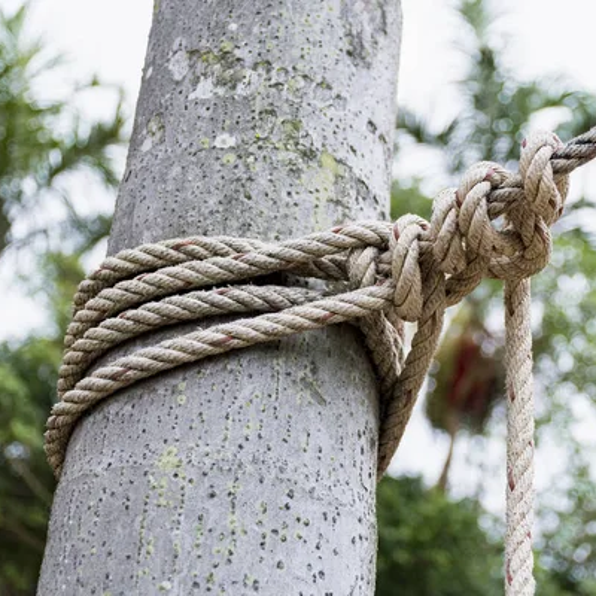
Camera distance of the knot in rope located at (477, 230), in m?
Approximately 1.033 m.
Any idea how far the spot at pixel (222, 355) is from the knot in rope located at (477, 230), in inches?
It comes to 7.9 in.
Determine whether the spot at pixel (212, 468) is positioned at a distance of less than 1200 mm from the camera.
yes
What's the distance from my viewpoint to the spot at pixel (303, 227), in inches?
It's roughly 40.8 in from the lens.
